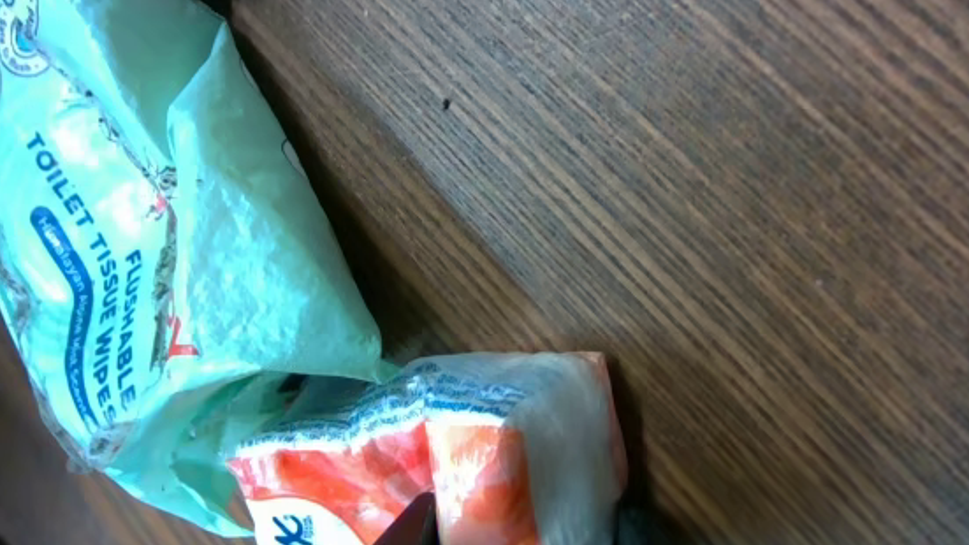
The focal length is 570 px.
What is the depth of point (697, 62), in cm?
7.6
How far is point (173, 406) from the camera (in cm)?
8.8
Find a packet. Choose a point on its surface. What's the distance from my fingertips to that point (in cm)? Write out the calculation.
Where the fingertips would meet: at (527, 521), depth ≈ 9.5 cm
Packet: at (486, 429), depth ≈ 7.0 cm
Forward = object depth - fingertip depth = 7.0 - 9.5 = -2.5 cm
Right of the fingertips ≈ -0.5 cm
Down from the fingertips ≈ -2.0 cm
Straight-line distance = √(forward² + right² + down²) = √((-2.5)² + (-0.5)² + (-2.0)²) = 3.2 cm
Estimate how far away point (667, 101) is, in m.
0.078
